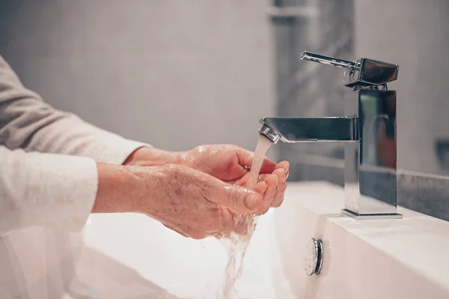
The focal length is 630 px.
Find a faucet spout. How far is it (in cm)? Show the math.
Location: (310, 129)
Endpoints: (260, 129), (357, 129)
Span in the image = 357 − 260 = 97 px
True span ≈ 9.4 cm
Distance = focal length × true span ÷ span in the image = 630 × 9.4 ÷ 97 = 61.1 cm
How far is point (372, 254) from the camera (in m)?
0.527
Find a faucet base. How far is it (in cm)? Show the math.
Location: (370, 215)
Endpoints: (341, 213), (402, 216)
Span in the image = √((402 − 341)² + (216 − 213)²) = 61 px
True span ≈ 6.0 cm
Distance = focal length × true span ÷ span in the image = 630 × 6.0 ÷ 61 = 62.0 cm
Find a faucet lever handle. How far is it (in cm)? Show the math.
Location: (359, 70)
Endpoints: (300, 57), (396, 78)
Span in the image = √((396 − 300)² + (78 − 57)²) = 98 px
True span ≈ 9.5 cm
Distance = focal length × true span ÷ span in the image = 630 × 9.5 ÷ 98 = 61.1 cm
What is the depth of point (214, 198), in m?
0.589
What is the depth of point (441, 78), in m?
0.661
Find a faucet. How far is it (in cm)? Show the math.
Location: (356, 136)
Endpoints: (334, 58), (377, 218)
Span in the image = √((377 − 334)² + (218 − 58)²) = 166 px
True span ≈ 16.4 cm
Distance = focal length × true span ÷ span in the image = 630 × 16.4 ÷ 166 = 62.2 cm
